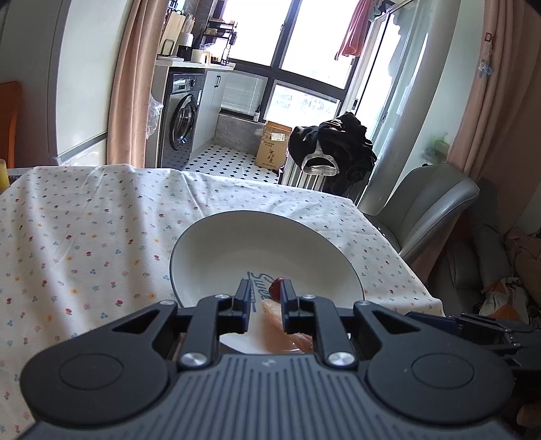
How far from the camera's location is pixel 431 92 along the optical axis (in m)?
0.909

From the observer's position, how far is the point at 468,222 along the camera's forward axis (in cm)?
105.4

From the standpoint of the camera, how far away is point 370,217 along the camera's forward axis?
1240mm

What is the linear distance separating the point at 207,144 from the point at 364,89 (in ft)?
5.421

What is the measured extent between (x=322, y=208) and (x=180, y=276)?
1.087ft

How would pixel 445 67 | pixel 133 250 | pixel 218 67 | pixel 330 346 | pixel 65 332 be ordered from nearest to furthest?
1. pixel 330 346
2. pixel 65 332
3. pixel 133 250
4. pixel 445 67
5. pixel 218 67

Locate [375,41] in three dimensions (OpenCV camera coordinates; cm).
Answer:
(91.8, -156.5, 156.7)

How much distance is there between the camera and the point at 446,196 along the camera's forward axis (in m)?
0.840

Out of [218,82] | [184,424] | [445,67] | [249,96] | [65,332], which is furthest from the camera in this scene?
[249,96]

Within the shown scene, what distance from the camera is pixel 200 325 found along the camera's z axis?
7.6 centimetres

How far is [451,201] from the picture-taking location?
76.7cm

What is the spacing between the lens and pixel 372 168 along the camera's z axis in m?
1.142

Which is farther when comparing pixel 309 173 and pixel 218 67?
pixel 218 67

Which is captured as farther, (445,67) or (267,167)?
(267,167)

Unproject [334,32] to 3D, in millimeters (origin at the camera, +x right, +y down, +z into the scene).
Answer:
(684, -1973, 1938)

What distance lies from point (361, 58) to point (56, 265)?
2.537m

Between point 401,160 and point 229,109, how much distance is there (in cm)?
207.3

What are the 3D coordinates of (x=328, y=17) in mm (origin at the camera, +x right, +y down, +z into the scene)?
(624, -2135, 1856)

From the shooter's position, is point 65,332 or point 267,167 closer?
point 65,332

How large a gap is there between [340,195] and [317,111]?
173.7cm

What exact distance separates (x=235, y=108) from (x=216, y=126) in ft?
0.982

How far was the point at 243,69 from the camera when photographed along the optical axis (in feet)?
7.674

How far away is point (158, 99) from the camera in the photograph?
1280 mm
